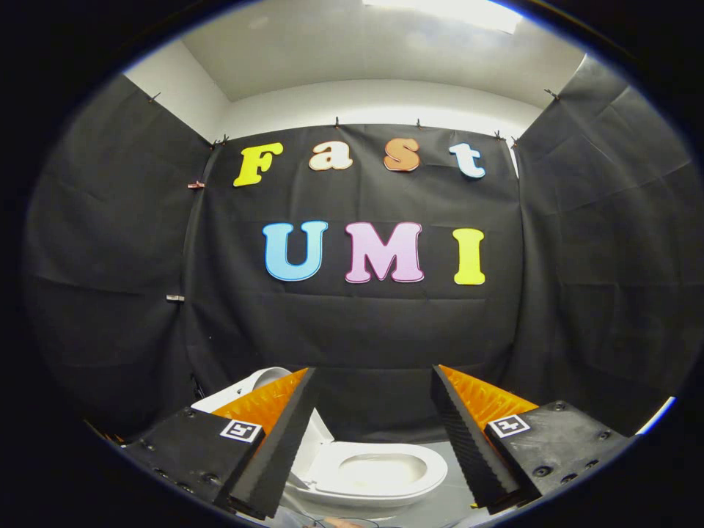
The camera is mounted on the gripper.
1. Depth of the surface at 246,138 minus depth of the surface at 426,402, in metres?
approx. 0.608 metres
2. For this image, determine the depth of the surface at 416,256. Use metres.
approx. 1.102 metres
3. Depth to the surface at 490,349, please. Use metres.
approx. 0.958 metres
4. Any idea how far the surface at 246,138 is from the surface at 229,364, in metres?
approx. 1.832 metres
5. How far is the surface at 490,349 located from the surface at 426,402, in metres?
approx. 0.435 metres
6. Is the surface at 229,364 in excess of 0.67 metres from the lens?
yes
